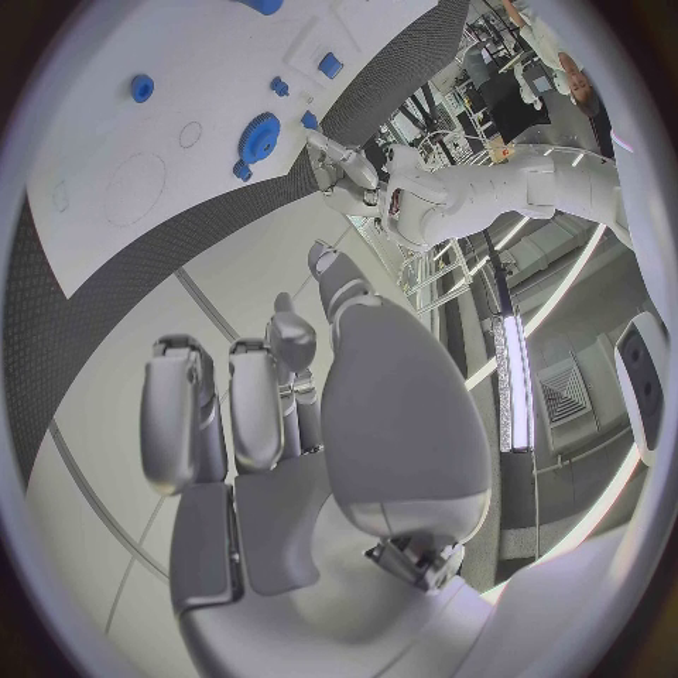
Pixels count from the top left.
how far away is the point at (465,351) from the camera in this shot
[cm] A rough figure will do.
251 cm
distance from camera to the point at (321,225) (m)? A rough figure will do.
1.23 m
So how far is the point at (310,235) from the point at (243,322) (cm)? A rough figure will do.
63 cm
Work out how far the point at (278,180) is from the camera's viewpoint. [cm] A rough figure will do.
35 cm
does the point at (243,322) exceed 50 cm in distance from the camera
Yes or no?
Yes
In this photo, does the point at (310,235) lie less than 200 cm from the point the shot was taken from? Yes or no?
Yes
